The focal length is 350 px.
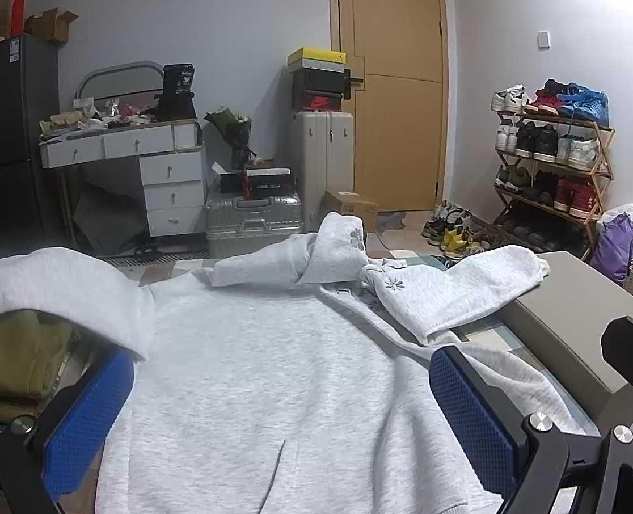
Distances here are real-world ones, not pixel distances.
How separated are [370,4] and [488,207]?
1.64 meters

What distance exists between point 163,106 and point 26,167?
3.033ft

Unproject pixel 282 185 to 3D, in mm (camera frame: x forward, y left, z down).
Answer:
(1614, 162, -340)

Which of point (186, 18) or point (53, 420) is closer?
point (53, 420)

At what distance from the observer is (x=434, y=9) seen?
204.8 cm

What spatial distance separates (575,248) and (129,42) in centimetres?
272.7

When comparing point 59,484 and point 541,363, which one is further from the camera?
point 541,363

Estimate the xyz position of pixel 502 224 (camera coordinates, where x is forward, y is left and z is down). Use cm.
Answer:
(168.7, -102.3, -17.2)

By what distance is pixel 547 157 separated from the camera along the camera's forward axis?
1211 mm

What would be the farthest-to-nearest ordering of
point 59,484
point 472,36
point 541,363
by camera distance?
point 472,36 > point 541,363 > point 59,484

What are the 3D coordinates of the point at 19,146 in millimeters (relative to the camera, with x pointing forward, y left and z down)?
(1363, 1711, -648)

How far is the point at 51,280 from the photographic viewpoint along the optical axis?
12.11 inches

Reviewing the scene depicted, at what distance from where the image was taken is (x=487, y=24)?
177.4 centimetres

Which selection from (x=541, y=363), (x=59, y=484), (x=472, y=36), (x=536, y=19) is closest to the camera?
(x=59, y=484)

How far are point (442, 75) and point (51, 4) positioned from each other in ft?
9.68

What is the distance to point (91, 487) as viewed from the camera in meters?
0.20

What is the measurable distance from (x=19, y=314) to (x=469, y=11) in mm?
2924

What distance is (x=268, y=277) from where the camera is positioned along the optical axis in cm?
57.9

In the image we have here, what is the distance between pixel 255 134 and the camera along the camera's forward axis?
2.10 m

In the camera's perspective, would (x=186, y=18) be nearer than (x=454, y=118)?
Yes

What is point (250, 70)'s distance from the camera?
6.372 feet

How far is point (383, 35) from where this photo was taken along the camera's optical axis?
204.8cm

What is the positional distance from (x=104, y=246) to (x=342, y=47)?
2001 millimetres
